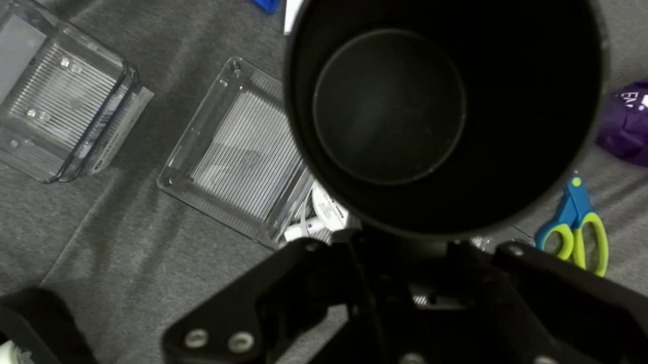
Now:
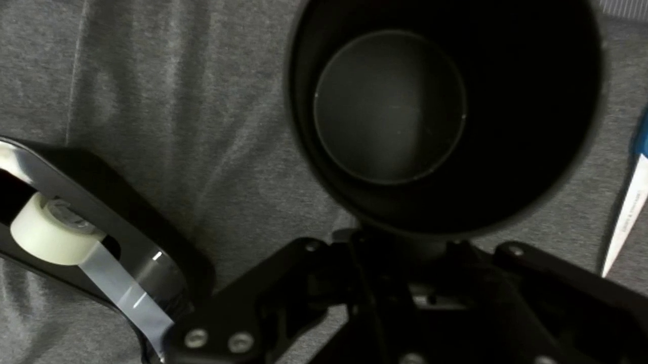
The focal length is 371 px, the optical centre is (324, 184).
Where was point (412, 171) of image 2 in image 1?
moved
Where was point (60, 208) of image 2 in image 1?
[23, 356]
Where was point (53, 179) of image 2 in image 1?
[27, 337]
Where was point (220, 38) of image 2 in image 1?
[179, 245]
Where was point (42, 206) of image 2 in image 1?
[12, 355]
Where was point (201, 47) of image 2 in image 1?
[163, 247]
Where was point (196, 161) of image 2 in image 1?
[130, 320]
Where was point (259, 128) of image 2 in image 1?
[184, 310]
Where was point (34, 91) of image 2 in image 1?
[28, 240]
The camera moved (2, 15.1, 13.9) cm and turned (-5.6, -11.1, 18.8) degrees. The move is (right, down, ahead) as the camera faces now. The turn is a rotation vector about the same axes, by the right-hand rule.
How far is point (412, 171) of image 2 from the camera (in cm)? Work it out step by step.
In image 1: it moved, so can't triangulate
Depth by eye ≈ 17.9 cm
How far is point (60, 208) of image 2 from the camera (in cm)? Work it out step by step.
In image 1: (23, 356)
Lens distortion: small
Without the rotation = (23, 356) rotated by (5.6, 11.1, -18.8) degrees = (189, 362)
Disparity in y = 362 − 208 = 154 px
Pixels from centre = 362 − 184 = 178 px
Depth = (focal length × move down − pixels from centre × move ahead) / disparity = (371 × 15.1 − 178 × 13.9) / 154 = (5602.1 − 2474.2) / 154 = 3127.9 / 154 = 20.3 cm
